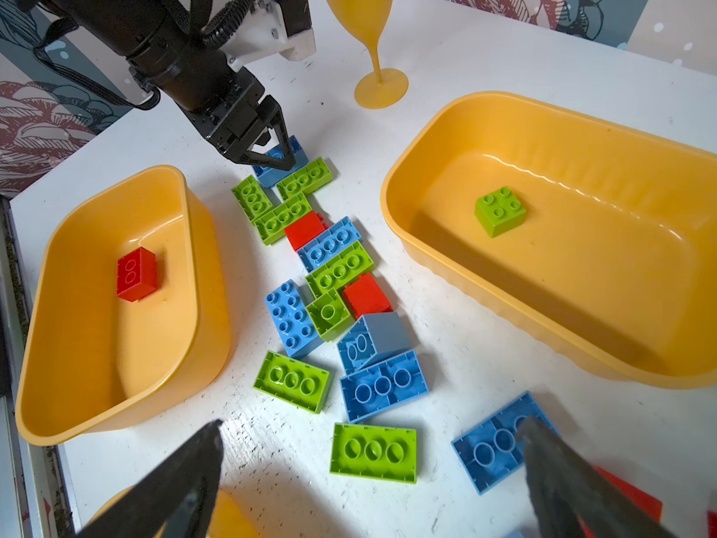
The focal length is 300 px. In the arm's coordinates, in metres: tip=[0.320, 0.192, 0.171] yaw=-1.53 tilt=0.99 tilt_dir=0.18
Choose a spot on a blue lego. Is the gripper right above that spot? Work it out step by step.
Blue lego: pixel (283, 301)
Going straight down, the gripper lands at: (414, 441)
Offset right in the picture ≈ -0.113 m
Offset up in the picture ≈ 0.109 m
Picture right, in the arm's axes = (cos(yaw), sin(yaw)) = (cos(-1.53), sin(-1.53)) = (0.041, -0.999)
Picture up, in the arm's axes = (-sin(yaw), cos(yaw)) = (0.999, 0.041)
Move = offset right × picture right + offset up × picture up = -0.113 × (0.041, -0.999) + 0.109 × (0.999, 0.041) = (0.104, 0.117) m
New position = tip + move = (0.320, 0.192) + (0.104, 0.117) = (0.424, 0.309) m
Length of the move = √(0.104² + 0.117²) = 0.157 m
Lined up (within 0.02 m)? 0.157 ≥ 0.02, so no
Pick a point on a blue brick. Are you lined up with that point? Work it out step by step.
Blue brick: pixel (385, 385)
Going straight down, the gripper lands at: (414, 441)
Offset right in the picture ≈ -0.020 m
Offset up in the picture ≈ 0.036 m
Picture right, in the arm's axes = (cos(yaw), sin(yaw)) = (cos(-1.53), sin(-1.53)) = (0.041, -0.999)
Picture up, in the arm's axes = (-sin(yaw), cos(yaw)) = (0.999, 0.041)
Move = offset right × picture right + offset up × picture up = -0.020 × (0.041, -0.999) + 0.036 × (0.999, 0.041) = (0.035, 0.021) m
New position = tip + move = (0.320, 0.192) + (0.035, 0.021) = (0.355, 0.213) m
Length of the move = √(0.035² + 0.021²) = 0.041 m
Lined up (within 0.02 m)? 0.041 ≥ 0.02, so no
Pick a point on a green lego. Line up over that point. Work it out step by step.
Green lego: pixel (373, 453)
Going straight down, the gripper lands at: (414, 441)
Offset right in the picture ≈ -0.031 m
Offset up in the picture ≈ -0.008 m
Picture right, in the arm's axes = (cos(yaw), sin(yaw)) = (cos(-1.53), sin(-1.53)) = (0.041, -0.999)
Picture up, in the arm's axes = (-sin(yaw), cos(yaw)) = (0.999, 0.041)
Move = offset right × picture right + offset up × picture up = -0.031 × (0.041, -0.999) + (-0.008) × (0.999, 0.041) = (-0.009, 0.031) m
New position = tip + move = (0.320, 0.192) + (-0.009, 0.031) = (0.311, 0.223) m
Length of the move = √((-0.009)² + 0.031²) = 0.032 m
Already lined up (within 0.02 m)? 0.032 ≥ 0.02, so no
